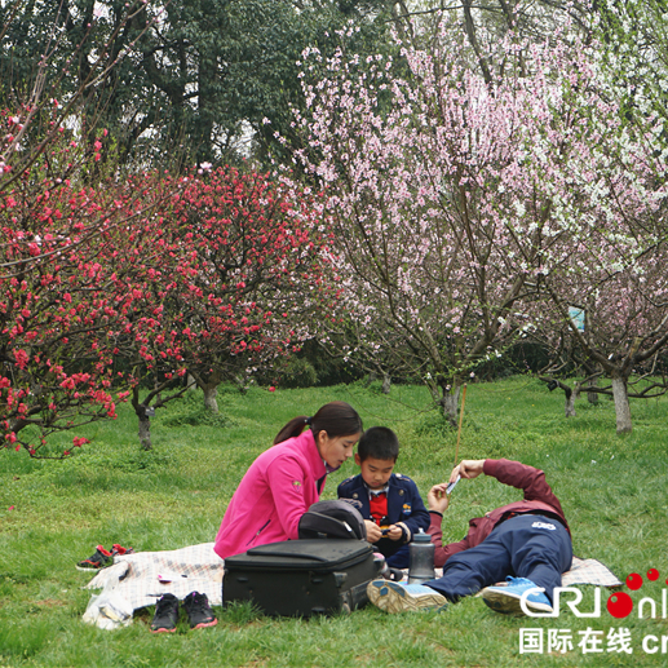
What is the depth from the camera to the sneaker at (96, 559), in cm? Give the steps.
Edges: (77, 569), (103, 546)
Actual size parallel to the image plane ~ 25.8 cm
Size in pixels = sqrt((103 - 77)**2 + (569 - 546)**2) = 35 px
Focal length ~ 790 px
Distance = focal length * actual size / size in pixels = 790 * 25.8 / 35 = 582.3 cm
